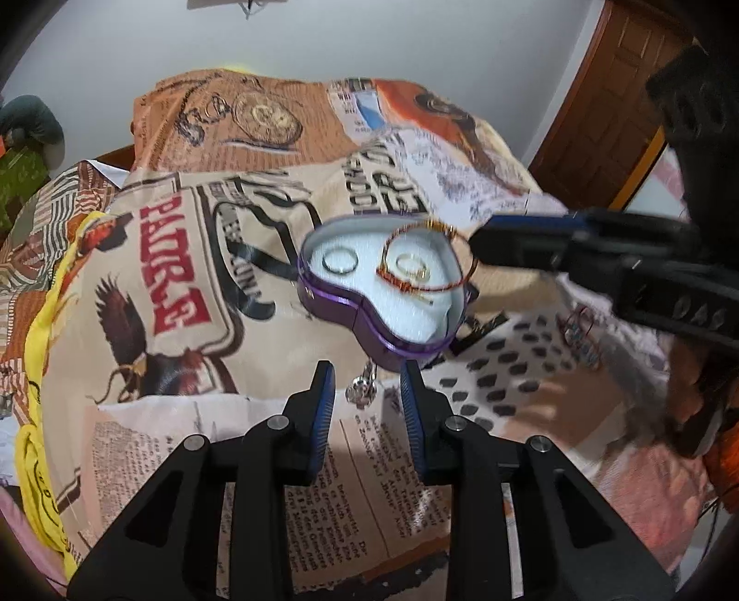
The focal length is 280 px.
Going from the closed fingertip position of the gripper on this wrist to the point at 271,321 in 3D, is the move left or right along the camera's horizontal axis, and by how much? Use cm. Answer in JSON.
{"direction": "left", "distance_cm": 5.9}

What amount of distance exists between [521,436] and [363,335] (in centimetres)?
10.2

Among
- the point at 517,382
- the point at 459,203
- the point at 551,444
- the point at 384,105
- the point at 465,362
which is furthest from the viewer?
the point at 384,105

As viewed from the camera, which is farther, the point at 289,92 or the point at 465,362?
the point at 289,92

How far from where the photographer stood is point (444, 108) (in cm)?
55.7

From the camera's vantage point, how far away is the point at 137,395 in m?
0.105

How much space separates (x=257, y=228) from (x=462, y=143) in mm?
508

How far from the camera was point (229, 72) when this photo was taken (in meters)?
0.373

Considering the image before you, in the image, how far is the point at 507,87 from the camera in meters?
1.271

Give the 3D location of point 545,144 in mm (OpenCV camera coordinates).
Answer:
(1317, -1153, 1611)

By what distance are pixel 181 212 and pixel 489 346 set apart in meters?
0.229

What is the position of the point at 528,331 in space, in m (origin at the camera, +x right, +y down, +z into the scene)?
(0.095, 0.020, 0.151)

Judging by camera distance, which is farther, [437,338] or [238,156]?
[238,156]

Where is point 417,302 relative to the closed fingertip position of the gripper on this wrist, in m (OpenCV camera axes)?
(0.027, -0.032, 0.031)

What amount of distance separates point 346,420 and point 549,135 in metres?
2.330

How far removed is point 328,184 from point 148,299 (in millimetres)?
167

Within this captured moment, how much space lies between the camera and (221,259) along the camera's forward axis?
16.6 cm

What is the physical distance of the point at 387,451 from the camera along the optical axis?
0.125 m

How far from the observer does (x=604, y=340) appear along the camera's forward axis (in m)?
0.161

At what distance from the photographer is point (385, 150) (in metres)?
0.299

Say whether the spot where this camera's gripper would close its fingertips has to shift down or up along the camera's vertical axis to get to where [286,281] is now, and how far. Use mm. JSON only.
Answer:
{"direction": "up", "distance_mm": 45}

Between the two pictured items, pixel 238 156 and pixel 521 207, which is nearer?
pixel 521 207

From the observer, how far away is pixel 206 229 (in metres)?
0.171

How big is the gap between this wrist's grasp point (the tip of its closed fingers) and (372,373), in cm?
2.6

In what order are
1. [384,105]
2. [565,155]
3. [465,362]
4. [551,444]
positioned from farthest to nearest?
[565,155] → [384,105] → [465,362] → [551,444]

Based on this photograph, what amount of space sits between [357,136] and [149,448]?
1.788ft

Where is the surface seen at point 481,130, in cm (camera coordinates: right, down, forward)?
(27.1, -40.8, 56.4)
